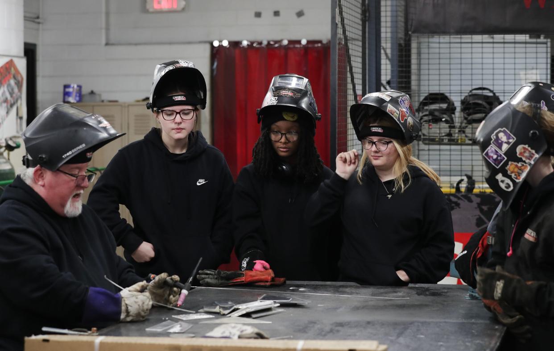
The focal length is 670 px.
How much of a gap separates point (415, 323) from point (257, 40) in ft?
19.7

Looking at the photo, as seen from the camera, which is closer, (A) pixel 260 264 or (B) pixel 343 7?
(A) pixel 260 264

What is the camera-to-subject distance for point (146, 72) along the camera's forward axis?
8008 mm

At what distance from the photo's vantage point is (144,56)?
26.3ft

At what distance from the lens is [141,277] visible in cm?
285

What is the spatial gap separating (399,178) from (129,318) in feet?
4.22

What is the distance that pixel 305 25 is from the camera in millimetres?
7711

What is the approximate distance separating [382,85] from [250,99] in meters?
3.03

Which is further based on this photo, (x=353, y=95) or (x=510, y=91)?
(x=510, y=91)

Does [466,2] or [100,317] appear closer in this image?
[100,317]

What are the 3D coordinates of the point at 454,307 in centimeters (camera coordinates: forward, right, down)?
(242, 64, 47)

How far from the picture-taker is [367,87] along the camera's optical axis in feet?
15.4

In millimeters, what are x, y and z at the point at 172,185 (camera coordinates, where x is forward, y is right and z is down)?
(3146, -487, 47)

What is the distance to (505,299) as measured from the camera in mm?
2045

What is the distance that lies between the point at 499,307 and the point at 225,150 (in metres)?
5.78

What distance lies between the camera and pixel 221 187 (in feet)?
10.6

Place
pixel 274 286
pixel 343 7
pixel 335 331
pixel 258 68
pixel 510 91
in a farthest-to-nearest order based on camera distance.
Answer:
pixel 258 68, pixel 510 91, pixel 343 7, pixel 274 286, pixel 335 331

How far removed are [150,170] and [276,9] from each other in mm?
5048

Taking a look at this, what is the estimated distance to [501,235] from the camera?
226 cm

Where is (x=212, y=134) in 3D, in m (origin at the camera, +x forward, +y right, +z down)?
(7.77, -0.74, -0.48)

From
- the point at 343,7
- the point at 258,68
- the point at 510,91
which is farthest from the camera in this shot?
the point at 258,68

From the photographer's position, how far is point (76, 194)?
223 cm

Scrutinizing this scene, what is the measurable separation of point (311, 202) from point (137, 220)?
826 mm
